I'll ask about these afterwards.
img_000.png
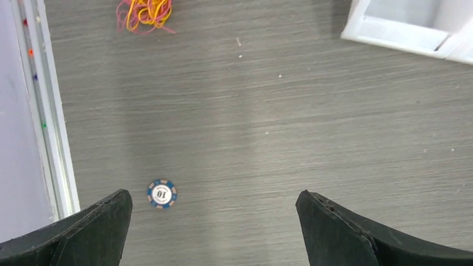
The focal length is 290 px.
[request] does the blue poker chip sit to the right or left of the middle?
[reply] left
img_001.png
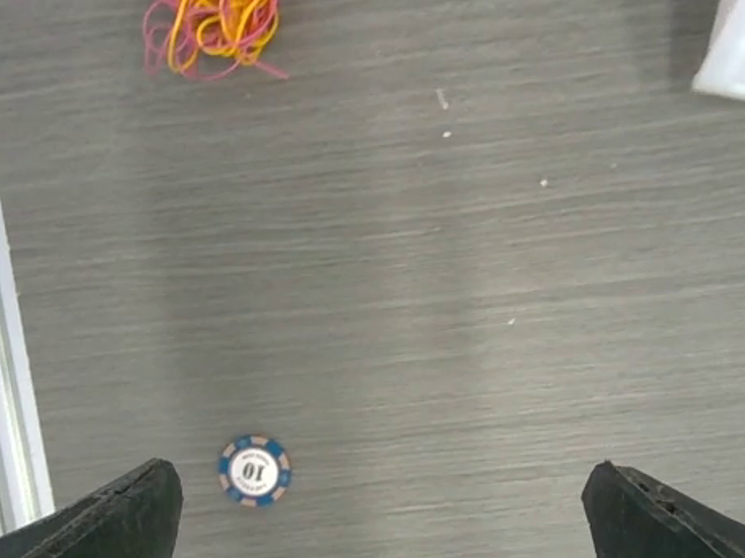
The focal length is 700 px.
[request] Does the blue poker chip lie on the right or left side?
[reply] left
